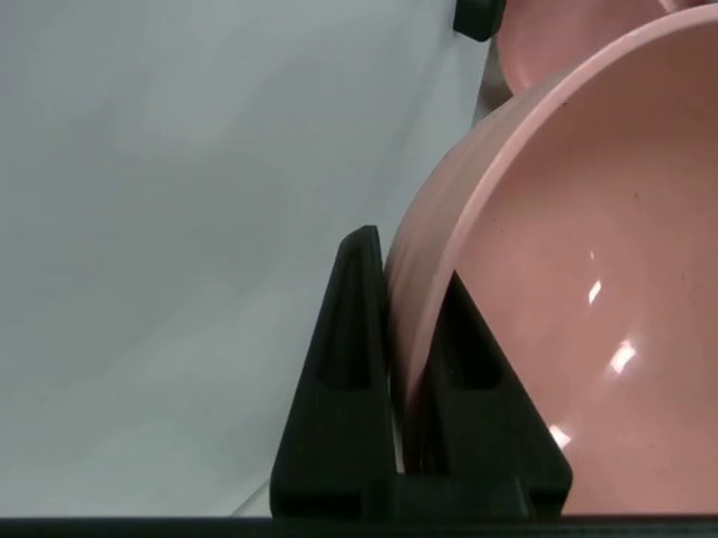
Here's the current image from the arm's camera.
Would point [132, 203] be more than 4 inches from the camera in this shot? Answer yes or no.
yes
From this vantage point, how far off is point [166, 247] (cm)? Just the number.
19.9
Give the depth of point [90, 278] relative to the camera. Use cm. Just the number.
18.0
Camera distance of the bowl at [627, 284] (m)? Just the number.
0.162
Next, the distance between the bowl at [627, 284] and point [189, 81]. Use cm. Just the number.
15.9
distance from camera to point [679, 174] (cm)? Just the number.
14.4
